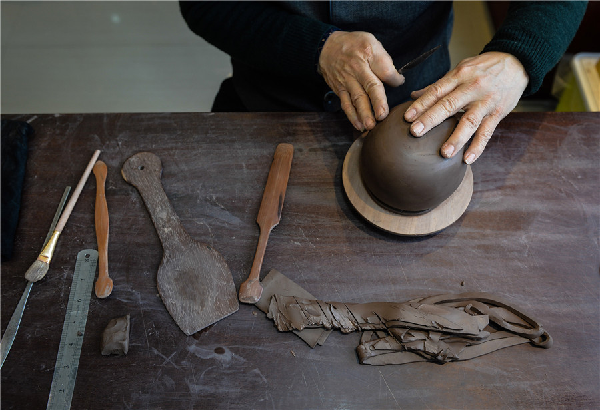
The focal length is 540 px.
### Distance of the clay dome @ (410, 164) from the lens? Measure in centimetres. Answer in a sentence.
The clay dome @ (410, 164) lies at roughly 58.5 centimetres from the camera.

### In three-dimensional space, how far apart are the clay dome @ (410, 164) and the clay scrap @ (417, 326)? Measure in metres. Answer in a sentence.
The actual distance between the clay dome @ (410, 164) and the clay scrap @ (417, 326) is close to 0.179 metres.

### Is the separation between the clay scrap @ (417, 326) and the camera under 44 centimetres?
no

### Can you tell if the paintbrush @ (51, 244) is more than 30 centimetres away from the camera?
yes

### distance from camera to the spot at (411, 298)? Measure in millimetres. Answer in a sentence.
The camera sees the spot at (411, 298) at a depth of 632 millimetres.

